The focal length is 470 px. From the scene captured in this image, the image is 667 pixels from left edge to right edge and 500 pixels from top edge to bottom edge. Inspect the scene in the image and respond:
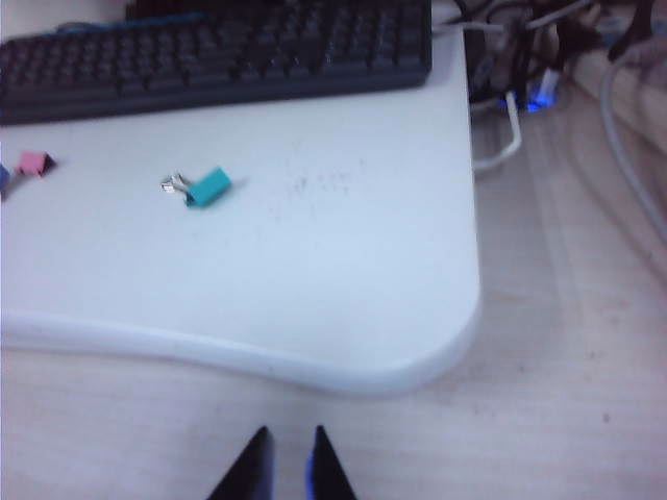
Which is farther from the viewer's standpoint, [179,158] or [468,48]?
[468,48]

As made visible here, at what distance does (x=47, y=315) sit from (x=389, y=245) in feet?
0.567

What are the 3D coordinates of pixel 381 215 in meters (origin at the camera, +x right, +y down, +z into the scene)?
(0.023, -0.018, 0.252)

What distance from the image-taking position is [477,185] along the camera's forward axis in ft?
1.163

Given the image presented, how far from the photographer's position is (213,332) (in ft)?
0.692

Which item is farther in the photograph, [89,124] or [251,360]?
[89,124]

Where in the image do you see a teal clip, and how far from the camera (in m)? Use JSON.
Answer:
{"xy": [205, 186], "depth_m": 0.276}

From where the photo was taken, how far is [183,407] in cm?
25.0

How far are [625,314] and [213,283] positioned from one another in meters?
0.217

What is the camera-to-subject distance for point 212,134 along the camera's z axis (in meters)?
0.347

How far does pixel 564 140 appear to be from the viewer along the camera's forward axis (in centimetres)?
38.3

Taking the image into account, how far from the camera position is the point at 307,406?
0.787ft

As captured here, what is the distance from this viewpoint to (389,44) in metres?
0.364

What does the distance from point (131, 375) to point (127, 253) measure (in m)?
0.070

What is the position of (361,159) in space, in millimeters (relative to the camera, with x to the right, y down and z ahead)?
(13, -55, 294)

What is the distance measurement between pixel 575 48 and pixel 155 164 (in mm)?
367

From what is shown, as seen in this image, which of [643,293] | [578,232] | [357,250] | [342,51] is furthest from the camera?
[342,51]

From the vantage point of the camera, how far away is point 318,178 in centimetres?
28.6
